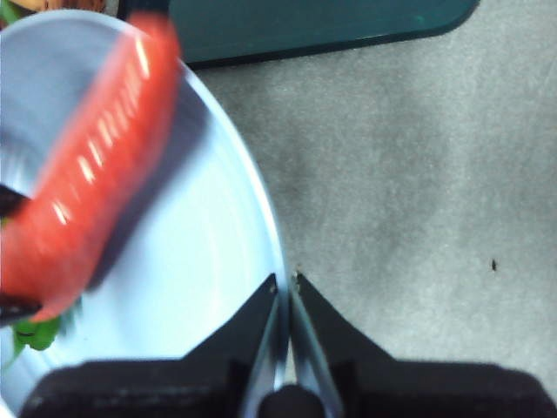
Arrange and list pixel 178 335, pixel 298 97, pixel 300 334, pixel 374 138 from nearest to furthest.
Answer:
pixel 300 334, pixel 178 335, pixel 374 138, pixel 298 97

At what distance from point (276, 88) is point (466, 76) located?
0.385 feet

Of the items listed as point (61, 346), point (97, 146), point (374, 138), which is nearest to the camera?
point (97, 146)

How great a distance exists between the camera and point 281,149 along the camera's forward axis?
0.259 m

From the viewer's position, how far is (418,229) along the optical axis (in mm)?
216

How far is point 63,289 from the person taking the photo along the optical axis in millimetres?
170

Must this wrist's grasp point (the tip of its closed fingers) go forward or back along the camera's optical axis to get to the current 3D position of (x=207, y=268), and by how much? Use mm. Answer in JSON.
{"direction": "forward", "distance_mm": 39}

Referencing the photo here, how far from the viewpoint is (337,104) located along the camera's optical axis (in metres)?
0.246

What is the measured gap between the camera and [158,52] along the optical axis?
131mm

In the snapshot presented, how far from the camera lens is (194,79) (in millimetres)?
127

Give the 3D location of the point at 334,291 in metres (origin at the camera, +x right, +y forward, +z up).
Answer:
(0.029, 0.232, -0.049)

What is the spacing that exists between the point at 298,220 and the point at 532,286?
0.129 m

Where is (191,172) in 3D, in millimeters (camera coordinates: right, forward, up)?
(-38, 158, 14)

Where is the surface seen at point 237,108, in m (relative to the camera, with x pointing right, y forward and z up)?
(-0.034, 0.278, 0.070)

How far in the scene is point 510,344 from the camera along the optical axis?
0.192 metres

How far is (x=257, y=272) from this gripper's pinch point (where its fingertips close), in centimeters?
2.8

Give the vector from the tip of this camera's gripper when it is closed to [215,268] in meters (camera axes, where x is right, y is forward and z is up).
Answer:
(-0.030, 0.038, 0.005)

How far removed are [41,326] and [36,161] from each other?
79 millimetres

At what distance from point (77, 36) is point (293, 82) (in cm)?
14.3

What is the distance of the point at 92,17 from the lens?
135 mm

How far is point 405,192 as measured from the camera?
22.2 cm

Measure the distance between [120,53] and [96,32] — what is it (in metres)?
0.011

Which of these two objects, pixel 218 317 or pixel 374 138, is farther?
pixel 374 138

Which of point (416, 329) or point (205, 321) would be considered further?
point (416, 329)

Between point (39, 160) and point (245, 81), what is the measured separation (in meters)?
0.144

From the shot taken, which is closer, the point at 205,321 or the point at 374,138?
the point at 205,321

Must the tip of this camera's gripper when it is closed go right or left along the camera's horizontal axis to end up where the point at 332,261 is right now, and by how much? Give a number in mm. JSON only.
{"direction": "right", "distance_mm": 27}
